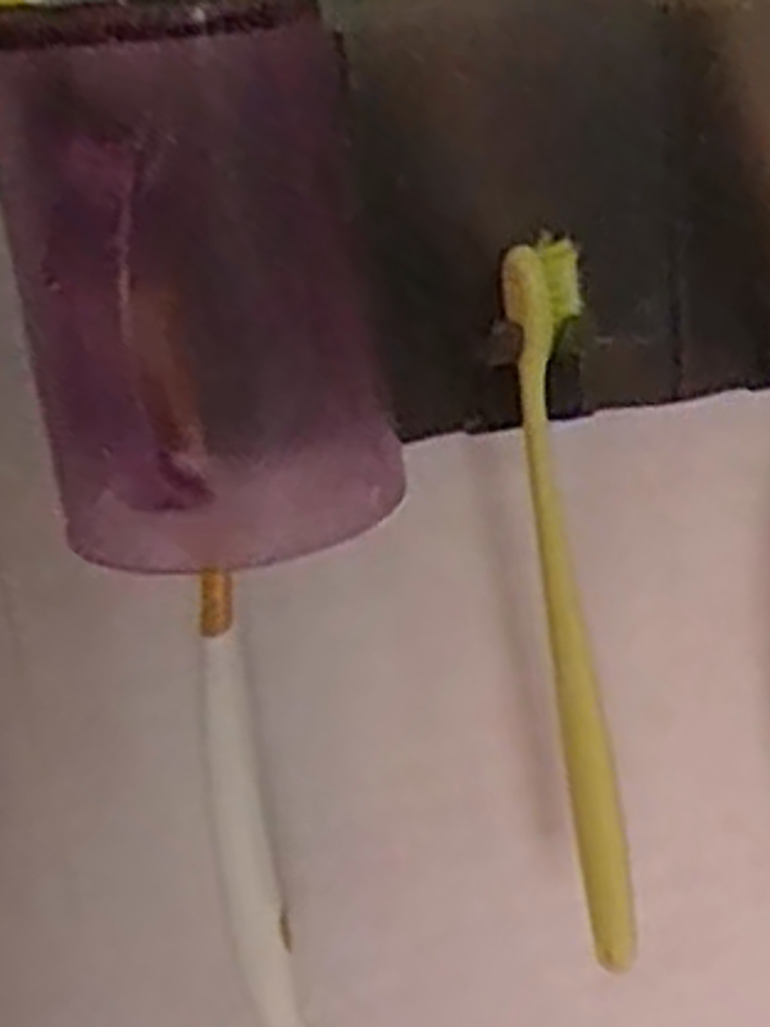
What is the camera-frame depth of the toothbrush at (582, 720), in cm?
33.5
